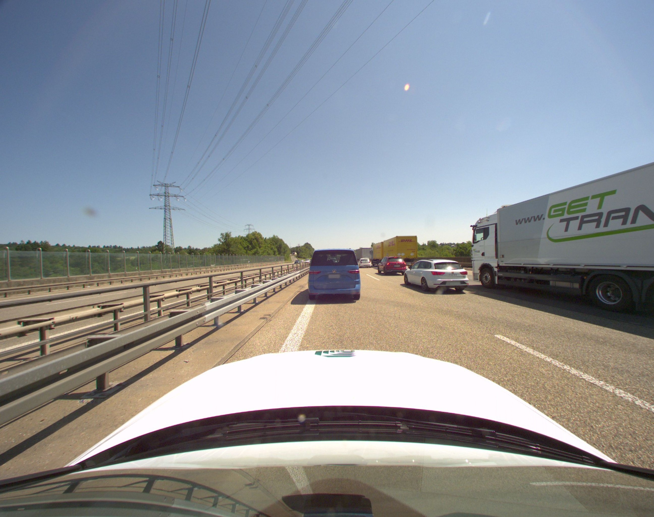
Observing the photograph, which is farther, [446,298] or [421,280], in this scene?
[421,280]

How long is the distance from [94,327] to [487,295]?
12509 millimetres

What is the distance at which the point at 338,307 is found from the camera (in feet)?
25.6

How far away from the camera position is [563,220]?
7.93 m

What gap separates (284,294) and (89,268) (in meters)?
26.8

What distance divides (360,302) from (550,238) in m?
6.81

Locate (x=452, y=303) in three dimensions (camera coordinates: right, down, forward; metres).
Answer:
(4.00, 1.50, 8.08)

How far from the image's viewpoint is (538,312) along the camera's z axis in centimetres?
647

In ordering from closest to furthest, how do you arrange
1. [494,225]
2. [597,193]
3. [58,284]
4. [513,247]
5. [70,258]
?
[597,193] → [513,247] → [494,225] → [58,284] → [70,258]

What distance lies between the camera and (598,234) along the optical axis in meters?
6.87

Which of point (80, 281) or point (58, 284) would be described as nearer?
point (58, 284)

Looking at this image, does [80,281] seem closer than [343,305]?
No

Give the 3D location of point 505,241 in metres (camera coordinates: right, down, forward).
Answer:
(7.47, -0.66, 10.49)

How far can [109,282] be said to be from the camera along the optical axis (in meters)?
26.2

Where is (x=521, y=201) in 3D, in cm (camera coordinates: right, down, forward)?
(724, -210, 932)

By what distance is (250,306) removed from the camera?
24.3ft

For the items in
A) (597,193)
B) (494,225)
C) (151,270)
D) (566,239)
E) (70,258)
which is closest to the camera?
(597,193)

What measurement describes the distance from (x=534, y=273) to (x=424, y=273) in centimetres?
413

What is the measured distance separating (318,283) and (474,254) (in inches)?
358

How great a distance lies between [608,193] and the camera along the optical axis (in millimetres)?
6620

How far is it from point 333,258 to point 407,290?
4407 mm

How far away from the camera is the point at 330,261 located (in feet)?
29.3

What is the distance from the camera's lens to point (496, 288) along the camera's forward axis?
1141 cm
